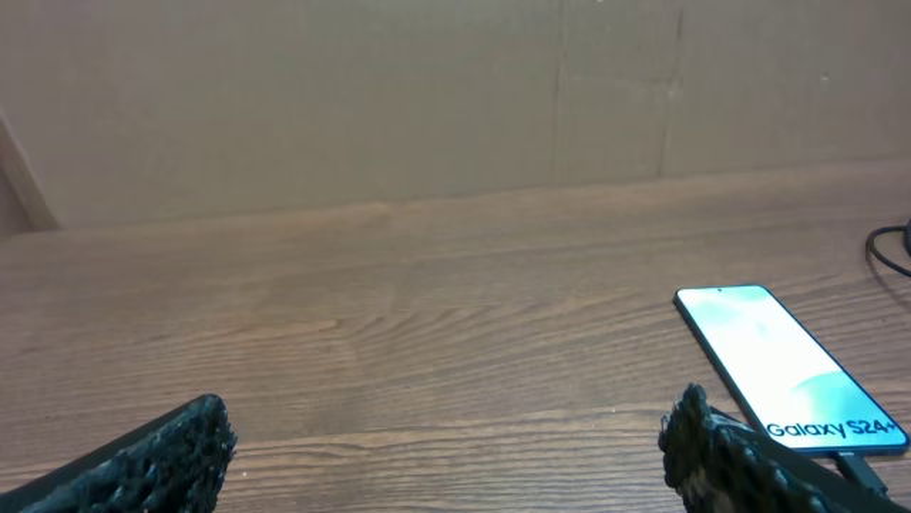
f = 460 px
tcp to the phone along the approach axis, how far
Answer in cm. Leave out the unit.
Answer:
15.1
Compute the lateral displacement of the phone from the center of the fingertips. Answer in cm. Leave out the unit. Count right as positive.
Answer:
+21.7
